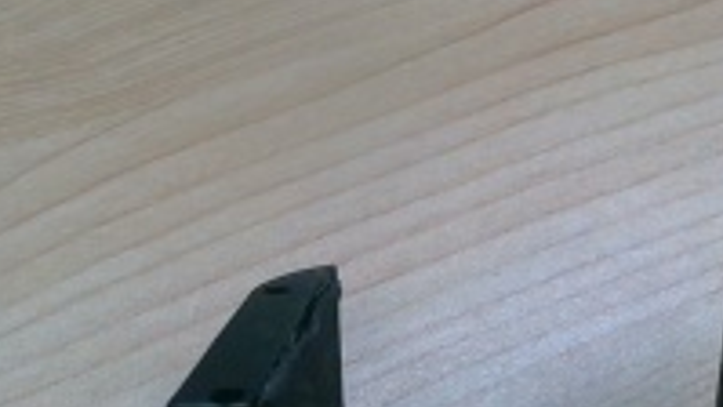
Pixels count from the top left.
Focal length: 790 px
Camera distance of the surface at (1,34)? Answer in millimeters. ~172 millimeters
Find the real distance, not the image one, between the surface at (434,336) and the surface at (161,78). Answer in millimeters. ~78 millimeters
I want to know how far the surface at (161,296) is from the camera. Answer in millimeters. ~129 millimeters
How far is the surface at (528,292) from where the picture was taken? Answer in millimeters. ~126 millimeters
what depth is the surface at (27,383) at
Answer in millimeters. ~121 millimeters
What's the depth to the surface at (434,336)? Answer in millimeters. ~122 millimeters
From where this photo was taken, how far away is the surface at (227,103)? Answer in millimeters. ~157 millimeters
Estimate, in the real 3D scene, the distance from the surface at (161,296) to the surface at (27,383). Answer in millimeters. ~23 millimeters
